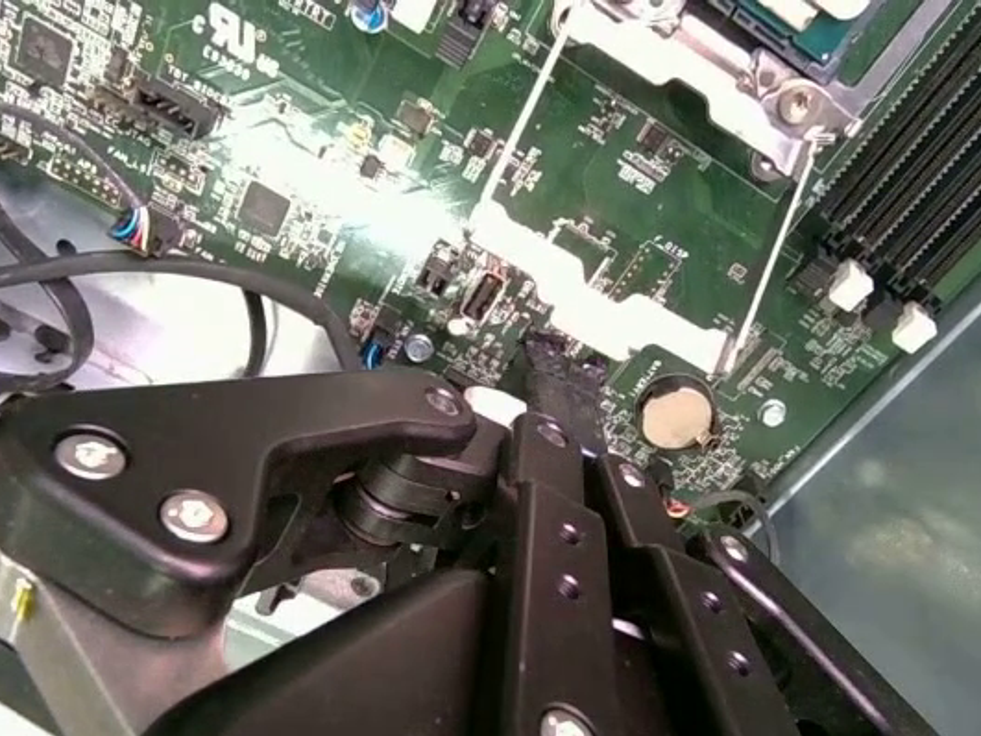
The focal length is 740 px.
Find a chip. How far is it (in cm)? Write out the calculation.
Position in the image: (261, 208)
Edge pixels: (243, 201), (284, 218)
Size in pixels = √((284 - 243)² + (218 - 201)²) = 44 px
True size ≈ 1.1 cm
Distance from the camera = focal length · true size / size in pixels = 740 · 1.1 / 44 = 18.5 cm
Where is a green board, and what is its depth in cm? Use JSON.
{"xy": [677, 226], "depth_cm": 18.1}
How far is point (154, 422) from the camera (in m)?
0.080
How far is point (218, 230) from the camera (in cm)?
18.9
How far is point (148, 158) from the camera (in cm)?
18.1
